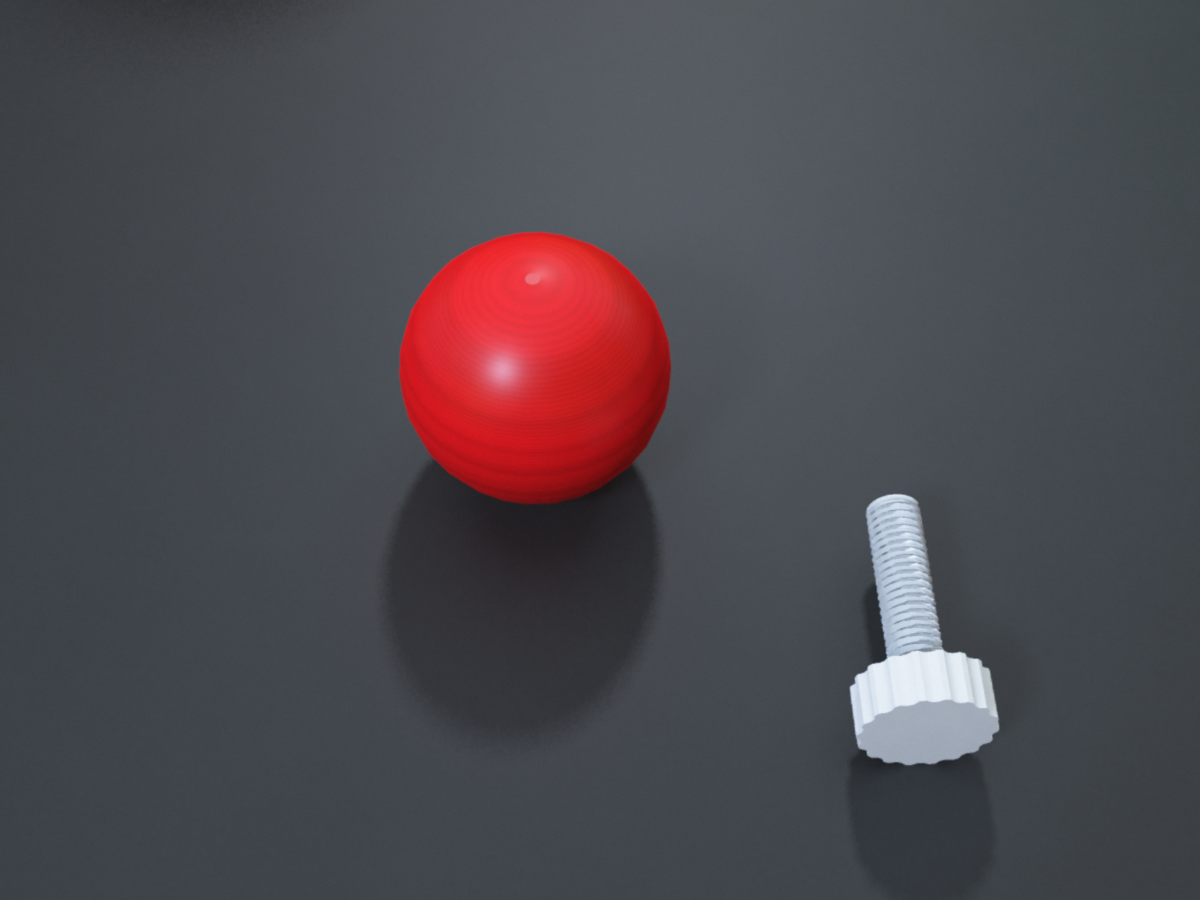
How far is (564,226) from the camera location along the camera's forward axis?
31.2cm

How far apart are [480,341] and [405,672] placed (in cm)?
4.9

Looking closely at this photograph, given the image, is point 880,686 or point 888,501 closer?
point 880,686

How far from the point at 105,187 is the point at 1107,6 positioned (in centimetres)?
18.8

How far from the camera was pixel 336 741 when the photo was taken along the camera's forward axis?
0.255m

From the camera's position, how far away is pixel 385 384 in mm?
292

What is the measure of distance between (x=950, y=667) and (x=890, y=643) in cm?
1.3

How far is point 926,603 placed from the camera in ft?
0.833

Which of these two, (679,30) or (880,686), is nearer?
(880,686)

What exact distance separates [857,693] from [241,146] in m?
0.152

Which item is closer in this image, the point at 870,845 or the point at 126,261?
the point at 870,845

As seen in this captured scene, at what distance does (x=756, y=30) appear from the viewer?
0.341m

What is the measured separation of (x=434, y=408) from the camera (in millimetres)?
256

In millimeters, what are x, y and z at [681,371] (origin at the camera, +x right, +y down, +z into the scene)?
(13, -13, 294)

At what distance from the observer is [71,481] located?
0.281 m

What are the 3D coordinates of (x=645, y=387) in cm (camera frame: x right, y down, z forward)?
(0.6, -0.9, 25.7)

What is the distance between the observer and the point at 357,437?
0.286 metres
